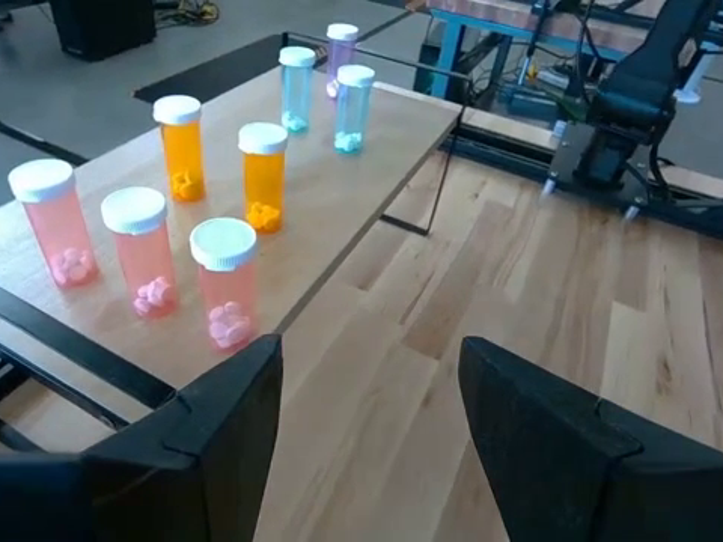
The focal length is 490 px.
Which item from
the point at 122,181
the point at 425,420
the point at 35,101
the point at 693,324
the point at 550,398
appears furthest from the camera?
the point at 35,101

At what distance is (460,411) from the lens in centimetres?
39.5

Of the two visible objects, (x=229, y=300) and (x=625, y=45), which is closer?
(x=229, y=300)

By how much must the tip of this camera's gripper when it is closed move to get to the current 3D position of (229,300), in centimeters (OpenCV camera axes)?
(-6.2, -0.7, 10.1)

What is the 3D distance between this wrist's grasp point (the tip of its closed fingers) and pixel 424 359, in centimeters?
32.9

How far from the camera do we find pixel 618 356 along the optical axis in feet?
1.511

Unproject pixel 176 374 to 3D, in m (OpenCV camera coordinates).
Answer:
(-0.084, 0.047, 0.216)

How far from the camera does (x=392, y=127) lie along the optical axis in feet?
1.411

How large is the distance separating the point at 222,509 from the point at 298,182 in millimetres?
301

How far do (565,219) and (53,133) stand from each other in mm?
2335

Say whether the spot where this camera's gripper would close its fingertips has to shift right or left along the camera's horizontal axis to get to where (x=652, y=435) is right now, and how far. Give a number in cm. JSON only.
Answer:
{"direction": "right", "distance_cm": 3.4}

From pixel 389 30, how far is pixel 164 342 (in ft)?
13.305

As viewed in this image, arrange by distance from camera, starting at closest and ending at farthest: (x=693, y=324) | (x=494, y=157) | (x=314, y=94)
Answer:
1. (x=314, y=94)
2. (x=693, y=324)
3. (x=494, y=157)

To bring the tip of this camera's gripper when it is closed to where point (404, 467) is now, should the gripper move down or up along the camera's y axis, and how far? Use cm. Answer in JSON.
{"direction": "down", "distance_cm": 12.3}

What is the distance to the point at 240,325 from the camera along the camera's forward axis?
0.225 m

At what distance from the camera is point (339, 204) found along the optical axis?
334 mm

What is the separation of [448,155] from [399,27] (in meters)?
3.592

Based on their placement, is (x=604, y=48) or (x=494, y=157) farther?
(x=604, y=48)

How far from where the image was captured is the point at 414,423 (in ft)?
1.251

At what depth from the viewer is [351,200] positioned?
1.110 feet

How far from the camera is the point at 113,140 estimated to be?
7.145 ft

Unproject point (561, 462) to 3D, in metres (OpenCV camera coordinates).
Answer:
(0.029, 0.028, 0.071)

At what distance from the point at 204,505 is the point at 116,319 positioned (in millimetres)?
206

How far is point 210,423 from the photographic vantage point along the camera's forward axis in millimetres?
64

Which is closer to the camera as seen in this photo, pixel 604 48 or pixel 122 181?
pixel 122 181

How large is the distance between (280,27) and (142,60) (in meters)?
1.133

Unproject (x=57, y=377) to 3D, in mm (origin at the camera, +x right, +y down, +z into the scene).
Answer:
(-132, 46, 203)
